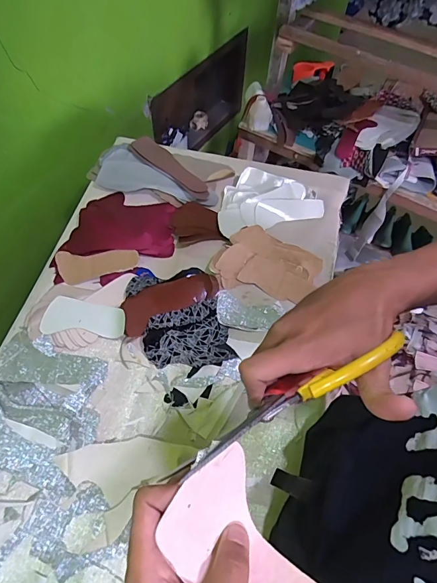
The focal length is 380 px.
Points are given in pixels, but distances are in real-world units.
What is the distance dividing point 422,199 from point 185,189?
0.728m

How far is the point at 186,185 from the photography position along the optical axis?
887 mm

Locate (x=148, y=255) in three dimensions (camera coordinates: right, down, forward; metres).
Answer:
(-0.151, -0.077, 0.813)

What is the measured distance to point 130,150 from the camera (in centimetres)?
92.1

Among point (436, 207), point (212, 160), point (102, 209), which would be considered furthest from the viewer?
point (436, 207)

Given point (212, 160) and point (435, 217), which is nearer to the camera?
point (212, 160)

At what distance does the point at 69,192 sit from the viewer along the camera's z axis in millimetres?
1183

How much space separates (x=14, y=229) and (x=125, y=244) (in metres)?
0.447

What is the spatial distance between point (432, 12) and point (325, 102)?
36.5 centimetres

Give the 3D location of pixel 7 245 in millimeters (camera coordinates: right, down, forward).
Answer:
(-583, -128, 1037)

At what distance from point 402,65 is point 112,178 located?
33.64 inches

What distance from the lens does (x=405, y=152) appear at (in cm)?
111.7

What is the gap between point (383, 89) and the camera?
125.5cm

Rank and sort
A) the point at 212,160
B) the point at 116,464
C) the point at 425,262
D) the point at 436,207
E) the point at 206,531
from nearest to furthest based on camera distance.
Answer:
the point at 206,531 < the point at 425,262 < the point at 116,464 < the point at 212,160 < the point at 436,207

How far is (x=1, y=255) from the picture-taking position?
103.7 cm

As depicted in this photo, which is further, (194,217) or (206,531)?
(194,217)

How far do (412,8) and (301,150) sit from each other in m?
0.450

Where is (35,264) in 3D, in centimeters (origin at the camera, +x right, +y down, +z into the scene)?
(-55.3, -8.0, 113.4)

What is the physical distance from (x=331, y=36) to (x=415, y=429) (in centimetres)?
115.9

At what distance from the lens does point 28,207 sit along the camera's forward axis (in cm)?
107.5

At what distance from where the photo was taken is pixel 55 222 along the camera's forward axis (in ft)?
3.810

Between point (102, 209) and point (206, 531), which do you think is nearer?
point (206, 531)

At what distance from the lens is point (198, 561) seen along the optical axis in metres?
0.226
